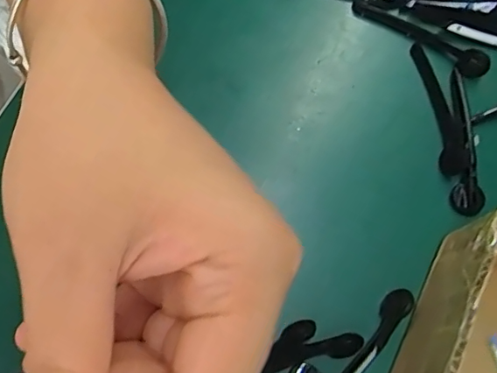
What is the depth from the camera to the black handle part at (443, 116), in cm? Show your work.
Edges: (418, 44), (452, 177)
Actual size across the view ≈ 6.7 cm
Size in pixels = √((452 − 418)² + (177 − 44)²) = 137 px
Focal length ≈ 500 px
Distance = focal length × actual size / size in pixels = 500 × 6.7 / 137 = 24.5 cm
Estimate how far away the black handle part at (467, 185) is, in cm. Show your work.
Edges: (458, 69), (458, 213)
Actual size across the view ≈ 6.8 cm
Size in pixels = 213 − 69 = 144 px
Distance = focal length × actual size / size in pixels = 500 × 6.8 / 144 = 23.6 cm
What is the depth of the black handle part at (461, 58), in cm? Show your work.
Edges: (352, 12), (489, 70)
Actual size across the view ≈ 7.8 cm
Size in pixels = √((489 − 352)² + (70 − 12)²) = 149 px
Distance = focal length × actual size / size in pixels = 500 × 7.8 / 149 = 26.2 cm
